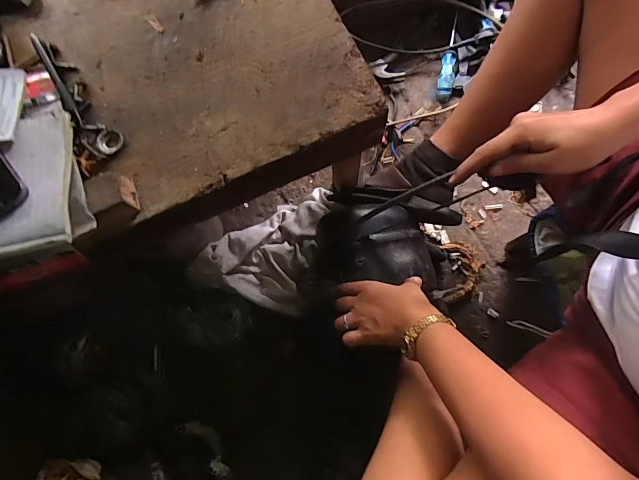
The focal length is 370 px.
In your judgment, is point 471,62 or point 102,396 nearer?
point 102,396

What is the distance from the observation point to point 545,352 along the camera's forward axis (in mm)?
402

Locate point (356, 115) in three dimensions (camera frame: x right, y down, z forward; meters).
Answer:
(0.043, -0.142, 0.419)

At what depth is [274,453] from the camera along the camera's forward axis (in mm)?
651

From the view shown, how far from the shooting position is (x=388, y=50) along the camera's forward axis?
757 millimetres

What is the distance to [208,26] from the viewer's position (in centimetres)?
45.6

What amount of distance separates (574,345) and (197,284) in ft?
1.910

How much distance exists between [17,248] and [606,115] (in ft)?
1.820

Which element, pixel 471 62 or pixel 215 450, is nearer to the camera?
pixel 215 450

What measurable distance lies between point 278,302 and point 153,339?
0.742 feet

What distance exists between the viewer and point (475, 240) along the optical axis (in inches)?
27.76

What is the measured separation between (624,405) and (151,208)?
49.5 centimetres

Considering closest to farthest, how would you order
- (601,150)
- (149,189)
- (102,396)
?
(601,150) < (149,189) < (102,396)

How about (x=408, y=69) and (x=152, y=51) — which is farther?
(x=408, y=69)

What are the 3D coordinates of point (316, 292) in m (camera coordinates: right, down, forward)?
(-0.004, 0.095, 0.669)

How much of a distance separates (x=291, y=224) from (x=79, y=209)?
14.48 inches

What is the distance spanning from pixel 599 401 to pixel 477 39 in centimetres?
70.4

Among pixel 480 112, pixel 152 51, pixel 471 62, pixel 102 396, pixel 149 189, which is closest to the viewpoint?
pixel 149 189

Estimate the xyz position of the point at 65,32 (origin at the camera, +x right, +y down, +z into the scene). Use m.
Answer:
(-0.318, -0.261, 0.466)

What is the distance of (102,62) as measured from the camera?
45.5cm

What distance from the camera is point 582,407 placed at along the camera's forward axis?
0.327 meters

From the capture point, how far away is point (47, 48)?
17.67 inches

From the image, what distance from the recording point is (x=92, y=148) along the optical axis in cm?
42.6
